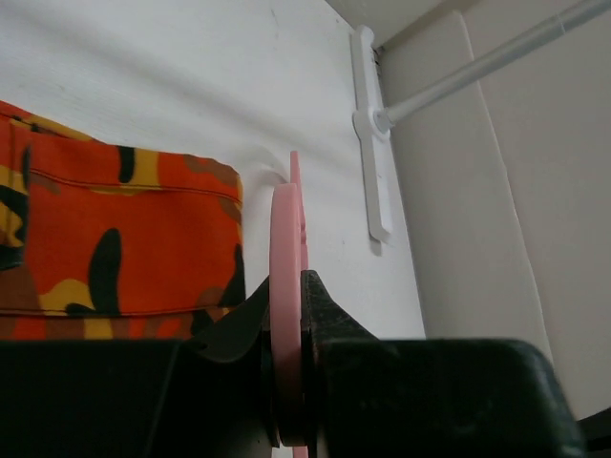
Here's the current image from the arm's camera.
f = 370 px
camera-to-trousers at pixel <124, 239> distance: 215 mm
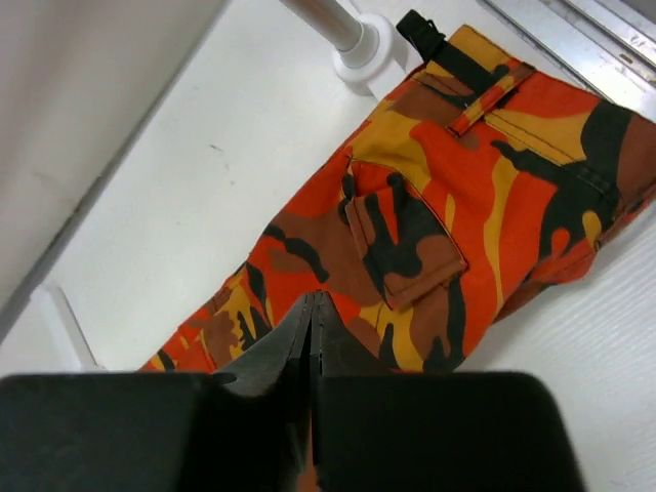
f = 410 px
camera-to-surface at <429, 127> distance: 253 mm
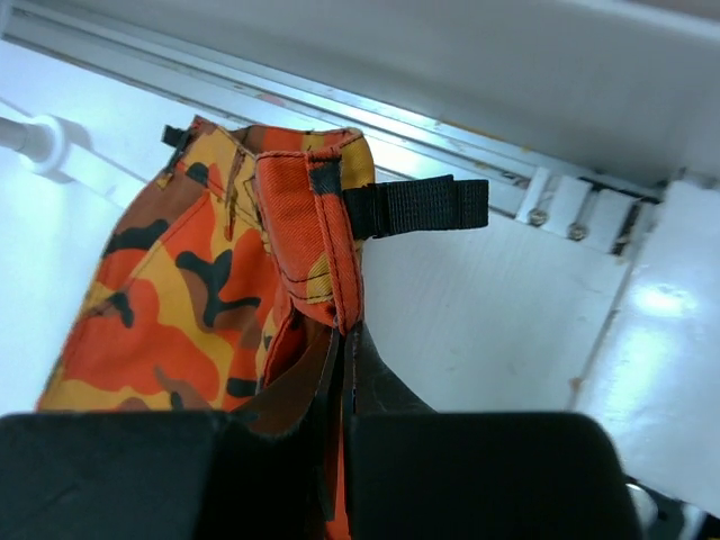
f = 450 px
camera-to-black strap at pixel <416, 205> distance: 136 mm
